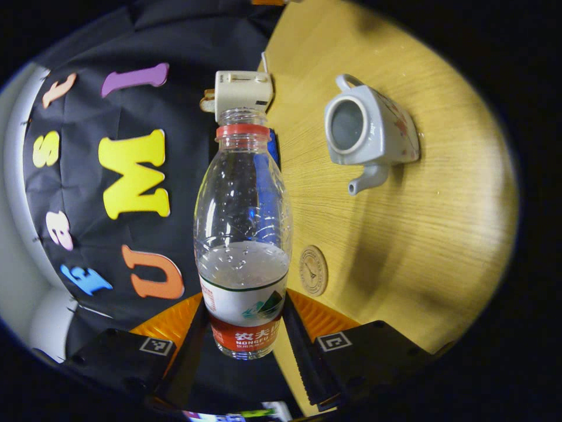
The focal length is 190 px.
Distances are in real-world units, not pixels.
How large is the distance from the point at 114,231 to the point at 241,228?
0.825 metres

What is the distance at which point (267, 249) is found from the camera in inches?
3.65

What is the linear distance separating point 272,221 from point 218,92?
443 millimetres

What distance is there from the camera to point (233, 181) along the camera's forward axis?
0.088 m

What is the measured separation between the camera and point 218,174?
3.52 inches

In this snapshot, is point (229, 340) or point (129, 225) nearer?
point (229, 340)

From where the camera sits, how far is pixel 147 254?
611 mm

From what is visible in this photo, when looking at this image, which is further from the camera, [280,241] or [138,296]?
[138,296]

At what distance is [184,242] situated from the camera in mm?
638

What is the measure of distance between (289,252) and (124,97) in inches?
34.85

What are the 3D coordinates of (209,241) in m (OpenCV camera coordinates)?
(-0.036, 0.017, 0.088)

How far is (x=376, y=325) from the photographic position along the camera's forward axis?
0.074 m

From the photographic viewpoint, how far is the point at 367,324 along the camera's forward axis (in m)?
0.075

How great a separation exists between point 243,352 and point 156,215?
26.72 inches

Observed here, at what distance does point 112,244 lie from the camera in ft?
1.818

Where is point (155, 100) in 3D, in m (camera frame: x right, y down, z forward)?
(-0.455, -0.503, 0.480)

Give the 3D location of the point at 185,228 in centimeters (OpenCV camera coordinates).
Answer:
(-35.6, 7.6, 63.1)

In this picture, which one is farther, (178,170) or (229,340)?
(178,170)

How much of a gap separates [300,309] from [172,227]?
66.4 centimetres

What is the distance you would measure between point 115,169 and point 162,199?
0.257 meters

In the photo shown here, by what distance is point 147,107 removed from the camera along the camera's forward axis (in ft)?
1.560
